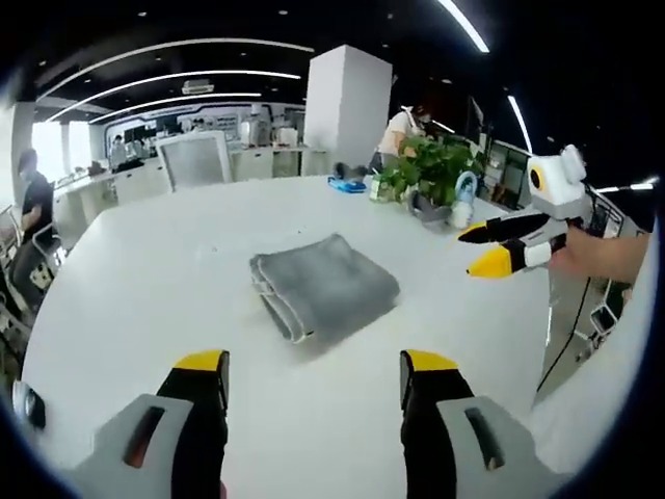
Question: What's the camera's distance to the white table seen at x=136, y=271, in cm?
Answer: 32.0 cm from the camera.

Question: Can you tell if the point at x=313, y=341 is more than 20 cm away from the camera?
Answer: Yes

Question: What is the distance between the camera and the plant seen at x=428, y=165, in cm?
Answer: Around 64.5 cm.

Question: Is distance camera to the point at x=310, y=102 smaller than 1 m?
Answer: No

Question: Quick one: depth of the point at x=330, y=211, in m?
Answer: Approximately 0.672 m.

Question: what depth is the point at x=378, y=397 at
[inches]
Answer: It's 7.7 in away.

